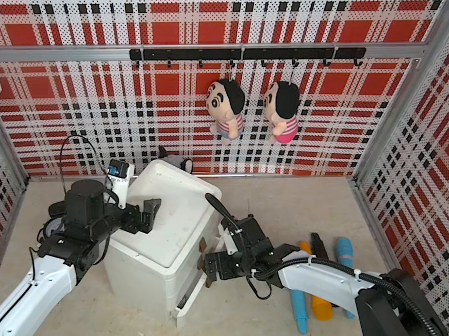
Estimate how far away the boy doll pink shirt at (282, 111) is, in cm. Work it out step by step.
True size ≈ 16.9 cm
Edge pixels: (282, 80), (282, 142)
Size in pixels = 142 - 80 = 62 px
Focal length ≈ 360 px
Depth = focal length · true size / size in pixels = 360 · 16.9 / 62 = 98.1 cm
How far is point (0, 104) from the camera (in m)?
1.047
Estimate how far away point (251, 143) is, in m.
1.200
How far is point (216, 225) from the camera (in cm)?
88.8
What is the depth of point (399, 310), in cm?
53.4
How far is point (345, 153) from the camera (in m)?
1.211
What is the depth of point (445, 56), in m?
0.886
